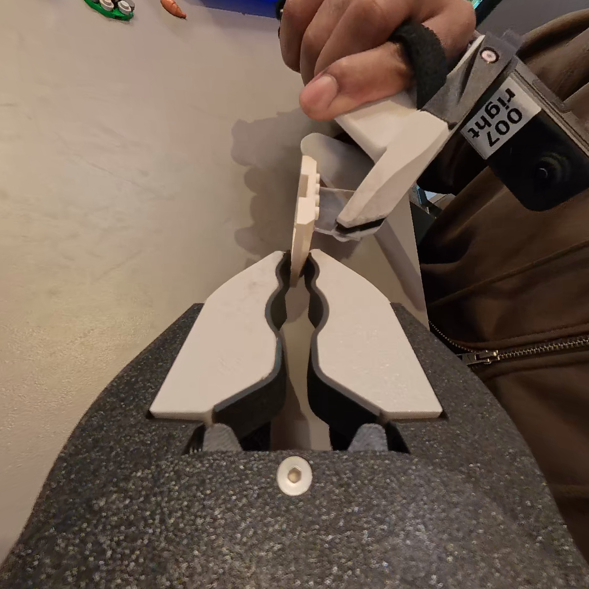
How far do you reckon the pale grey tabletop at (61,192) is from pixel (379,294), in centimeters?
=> 15.1 cm
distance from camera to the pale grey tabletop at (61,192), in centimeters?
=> 13.5 cm
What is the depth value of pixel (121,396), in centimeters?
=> 6.9 cm
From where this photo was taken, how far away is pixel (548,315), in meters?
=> 0.215 m
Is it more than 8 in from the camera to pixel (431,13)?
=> no
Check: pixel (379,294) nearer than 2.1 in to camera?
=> no
